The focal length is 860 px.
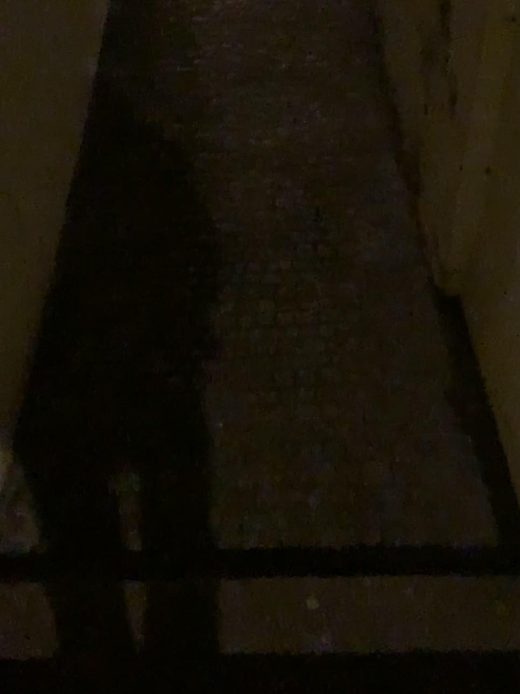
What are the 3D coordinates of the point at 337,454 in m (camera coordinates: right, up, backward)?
(0.21, -0.30, -2.39)

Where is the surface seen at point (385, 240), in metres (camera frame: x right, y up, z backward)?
(0.45, 0.38, -3.02)

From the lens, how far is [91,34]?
3965 millimetres

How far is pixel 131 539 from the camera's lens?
7.30 ft

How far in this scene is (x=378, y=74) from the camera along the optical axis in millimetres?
3784

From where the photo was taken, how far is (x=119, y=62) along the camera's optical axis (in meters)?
3.97

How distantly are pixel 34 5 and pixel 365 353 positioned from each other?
1631 millimetres

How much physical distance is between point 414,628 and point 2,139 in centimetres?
171

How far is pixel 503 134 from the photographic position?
2142 millimetres

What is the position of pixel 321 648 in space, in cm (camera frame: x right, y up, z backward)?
(13, -64, -187)

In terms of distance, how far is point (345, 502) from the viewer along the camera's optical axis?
2.28 metres

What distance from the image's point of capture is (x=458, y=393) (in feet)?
8.26

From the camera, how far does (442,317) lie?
8.97ft

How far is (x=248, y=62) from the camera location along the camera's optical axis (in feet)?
12.9
